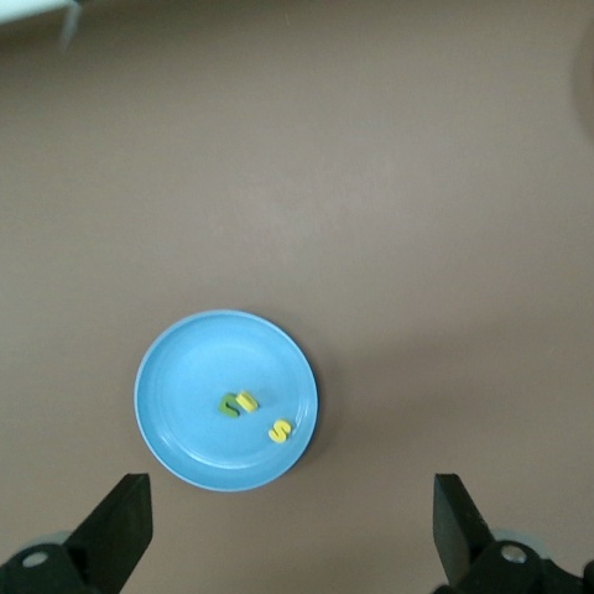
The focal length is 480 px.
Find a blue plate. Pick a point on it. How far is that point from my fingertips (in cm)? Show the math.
Where the fingertips would meet: pixel (294, 483), depth: about 16.4 cm
Blue plate: pixel (214, 353), depth: about 52.9 cm
Ahead = object depth - fingertip depth = 52.9 - 16.4 = 36.5 cm
Right of the fingertips: about -11.1 cm
Down from the fingertips: about -0.6 cm
Distance = sqrt(ahead^2 + right^2 + down^2) = sqrt(36.5^2 + (-11.1)^2 + (-0.6)^2) = 38.2 cm
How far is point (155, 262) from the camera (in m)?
0.531
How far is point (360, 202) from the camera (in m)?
0.520
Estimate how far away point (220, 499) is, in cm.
54.6
